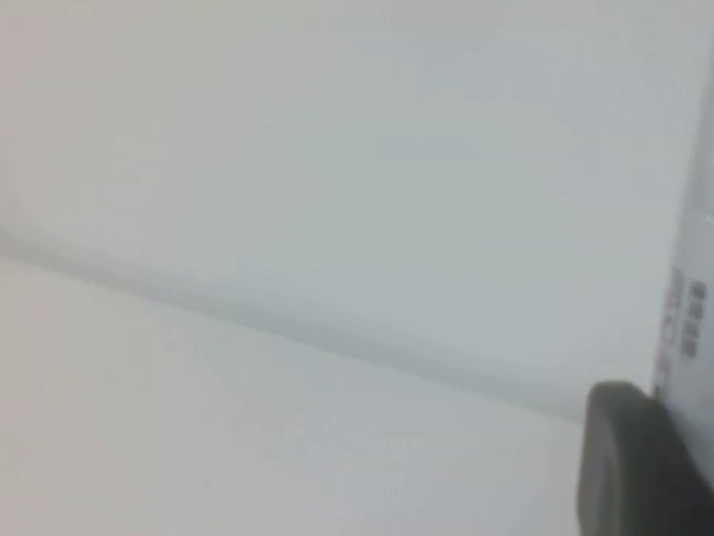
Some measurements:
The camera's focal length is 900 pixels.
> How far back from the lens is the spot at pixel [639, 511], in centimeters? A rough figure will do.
8 cm
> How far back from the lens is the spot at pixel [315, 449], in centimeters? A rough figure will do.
50 cm
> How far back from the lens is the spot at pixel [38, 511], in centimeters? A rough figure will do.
46 cm
